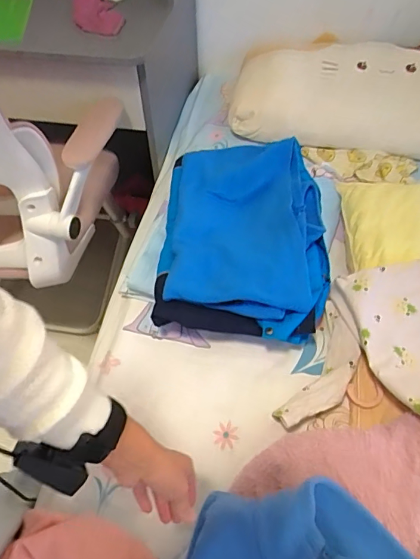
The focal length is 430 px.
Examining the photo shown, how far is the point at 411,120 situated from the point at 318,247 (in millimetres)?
508

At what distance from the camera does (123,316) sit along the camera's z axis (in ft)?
2.642

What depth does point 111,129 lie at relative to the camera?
3.371 ft

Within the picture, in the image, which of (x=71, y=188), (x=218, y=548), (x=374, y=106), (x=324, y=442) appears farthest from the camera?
(x=374, y=106)

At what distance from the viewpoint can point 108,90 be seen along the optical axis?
36.60 inches

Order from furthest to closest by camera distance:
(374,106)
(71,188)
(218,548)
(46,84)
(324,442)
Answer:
1. (374,106)
2. (46,84)
3. (71,188)
4. (324,442)
5. (218,548)

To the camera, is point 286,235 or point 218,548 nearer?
point 218,548

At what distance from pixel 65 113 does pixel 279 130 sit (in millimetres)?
518

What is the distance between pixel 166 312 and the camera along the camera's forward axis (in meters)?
0.715

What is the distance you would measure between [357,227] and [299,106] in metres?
0.369

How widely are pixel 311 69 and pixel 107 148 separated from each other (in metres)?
0.548

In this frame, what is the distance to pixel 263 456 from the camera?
592 mm

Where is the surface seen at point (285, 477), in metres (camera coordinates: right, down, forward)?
(0.102, 0.268, 0.578)

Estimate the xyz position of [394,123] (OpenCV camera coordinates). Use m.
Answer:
(0.453, -0.384, 1.047)

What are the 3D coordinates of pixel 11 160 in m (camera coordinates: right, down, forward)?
(-0.342, -0.206, 0.737)

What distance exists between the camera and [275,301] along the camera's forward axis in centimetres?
69.8

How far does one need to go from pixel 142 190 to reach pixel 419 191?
858 mm

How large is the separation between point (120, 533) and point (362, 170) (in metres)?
0.919

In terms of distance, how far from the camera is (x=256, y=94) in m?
1.055

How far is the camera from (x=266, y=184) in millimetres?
841

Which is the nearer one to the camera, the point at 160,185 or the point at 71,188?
the point at 71,188

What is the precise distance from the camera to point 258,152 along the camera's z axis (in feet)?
2.907
